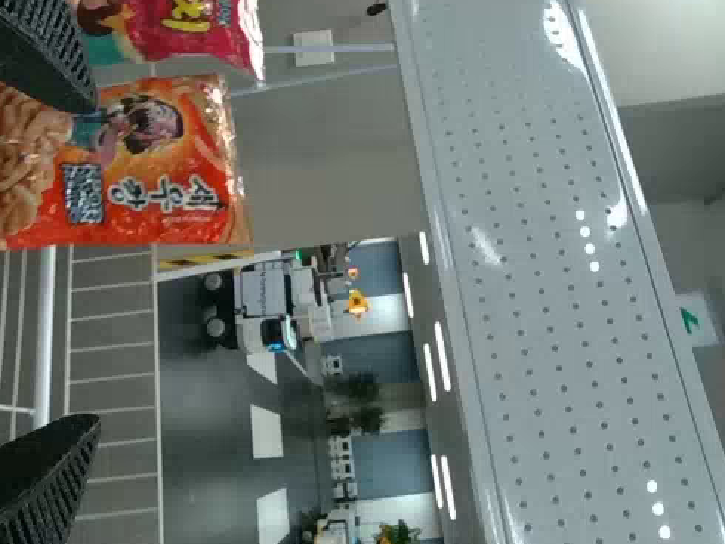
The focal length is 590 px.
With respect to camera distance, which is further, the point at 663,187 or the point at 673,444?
the point at 663,187

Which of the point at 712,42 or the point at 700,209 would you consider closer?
the point at 712,42

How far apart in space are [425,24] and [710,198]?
225.9 cm

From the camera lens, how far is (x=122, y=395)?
47.6 centimetres

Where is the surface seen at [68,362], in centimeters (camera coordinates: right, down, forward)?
(-25.1, 7.8, 48.5)

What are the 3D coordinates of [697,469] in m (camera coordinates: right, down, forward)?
(0.254, 0.150, 0.455)

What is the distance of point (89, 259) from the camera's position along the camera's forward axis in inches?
20.04

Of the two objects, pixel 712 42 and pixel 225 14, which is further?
pixel 712 42

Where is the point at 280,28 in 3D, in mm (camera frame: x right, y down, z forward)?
(-255, -756, 1777)

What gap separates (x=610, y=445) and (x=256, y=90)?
4.604 ft

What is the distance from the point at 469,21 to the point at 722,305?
228.6 cm

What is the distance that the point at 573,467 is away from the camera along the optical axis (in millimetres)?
454

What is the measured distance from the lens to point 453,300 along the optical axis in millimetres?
492

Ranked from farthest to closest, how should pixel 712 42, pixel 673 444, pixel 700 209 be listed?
pixel 700 209 → pixel 712 42 → pixel 673 444

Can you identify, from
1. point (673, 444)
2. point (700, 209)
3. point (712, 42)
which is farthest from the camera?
point (700, 209)

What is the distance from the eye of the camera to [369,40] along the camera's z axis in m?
1.751

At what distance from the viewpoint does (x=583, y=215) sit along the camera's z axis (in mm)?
518

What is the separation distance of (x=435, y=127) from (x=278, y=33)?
1409 millimetres

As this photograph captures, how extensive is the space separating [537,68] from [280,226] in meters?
1.683

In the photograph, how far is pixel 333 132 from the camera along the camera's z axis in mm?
1664

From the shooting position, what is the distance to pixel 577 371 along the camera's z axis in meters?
0.476

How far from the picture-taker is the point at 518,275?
500 mm

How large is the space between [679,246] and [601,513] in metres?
2.295
